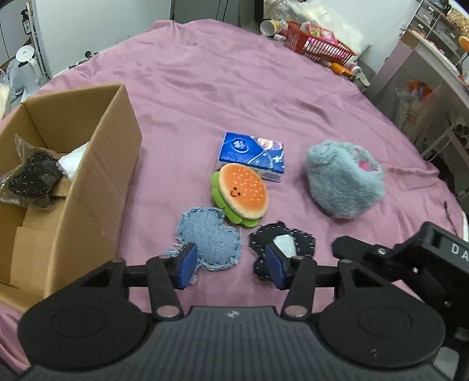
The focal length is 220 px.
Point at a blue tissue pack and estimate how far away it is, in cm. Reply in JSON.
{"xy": [252, 155], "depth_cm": 23.0}
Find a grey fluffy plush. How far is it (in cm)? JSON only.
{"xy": [344, 179], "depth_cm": 19.8}
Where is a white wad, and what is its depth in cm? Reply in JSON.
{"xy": [73, 161], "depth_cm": 18.0}
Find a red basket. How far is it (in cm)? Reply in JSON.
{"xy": [318, 44], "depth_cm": 44.7}
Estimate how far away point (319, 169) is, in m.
0.217
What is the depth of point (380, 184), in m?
0.198
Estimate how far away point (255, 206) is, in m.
0.197
